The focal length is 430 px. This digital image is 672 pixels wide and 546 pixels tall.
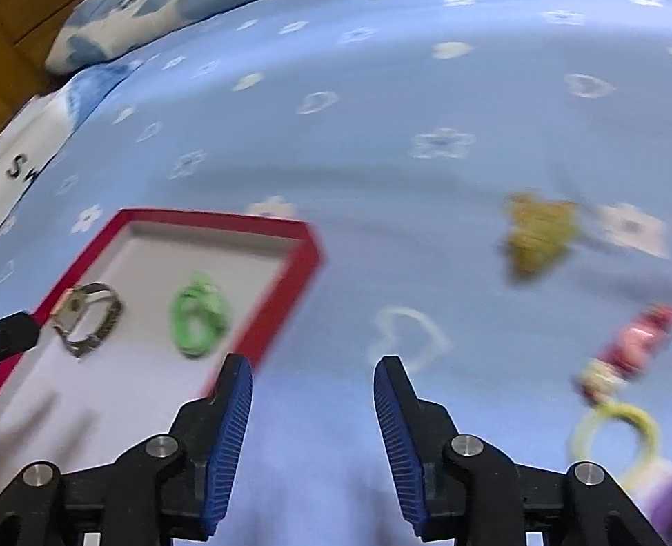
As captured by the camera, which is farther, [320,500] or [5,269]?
[5,269]

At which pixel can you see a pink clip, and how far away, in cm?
(637, 342), 15.0 cm

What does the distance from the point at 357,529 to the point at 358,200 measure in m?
0.196

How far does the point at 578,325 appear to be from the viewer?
0.572ft

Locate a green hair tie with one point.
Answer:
(199,318)

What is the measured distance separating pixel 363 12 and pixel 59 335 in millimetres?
519

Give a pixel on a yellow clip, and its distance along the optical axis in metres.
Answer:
(541,232), 0.191 metres

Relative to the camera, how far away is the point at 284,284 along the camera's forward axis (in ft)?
0.733

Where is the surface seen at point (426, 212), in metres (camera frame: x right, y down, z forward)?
(0.055, -0.036, 0.249)

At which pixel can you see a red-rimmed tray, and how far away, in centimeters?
[299,287], 23.5 centimeters

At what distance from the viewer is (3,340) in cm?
14.5

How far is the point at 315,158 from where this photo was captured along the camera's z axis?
12.59 inches

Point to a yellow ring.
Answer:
[617, 436]

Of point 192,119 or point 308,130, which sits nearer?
point 308,130

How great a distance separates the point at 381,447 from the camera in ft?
0.564

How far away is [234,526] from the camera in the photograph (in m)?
0.164

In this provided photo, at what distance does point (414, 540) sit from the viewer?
0.141 meters

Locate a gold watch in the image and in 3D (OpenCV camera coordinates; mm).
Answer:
(89, 318), at (-194, 38, 294)

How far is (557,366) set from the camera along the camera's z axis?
166mm

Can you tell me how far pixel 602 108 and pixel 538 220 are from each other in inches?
5.72

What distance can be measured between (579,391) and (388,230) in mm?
141

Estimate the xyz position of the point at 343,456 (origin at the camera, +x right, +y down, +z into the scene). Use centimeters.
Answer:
(0.4, 8.0, 17.4)

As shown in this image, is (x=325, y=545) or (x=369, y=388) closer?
(x=325, y=545)
